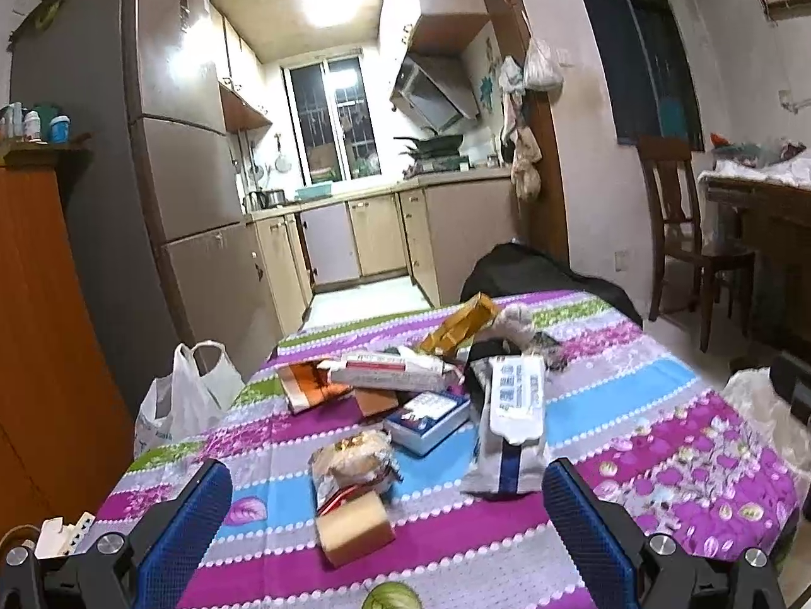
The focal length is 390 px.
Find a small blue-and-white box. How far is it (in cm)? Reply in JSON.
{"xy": [427, 421], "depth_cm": 33.9}
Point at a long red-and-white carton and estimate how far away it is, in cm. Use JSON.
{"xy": [389, 370], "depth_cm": 39.0}
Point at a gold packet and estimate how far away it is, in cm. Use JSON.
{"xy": [461, 324], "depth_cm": 45.3}
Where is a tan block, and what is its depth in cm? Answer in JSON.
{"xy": [355, 527], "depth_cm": 24.3}
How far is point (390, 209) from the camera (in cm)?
316.2
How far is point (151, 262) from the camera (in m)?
0.83
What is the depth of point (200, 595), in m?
0.22
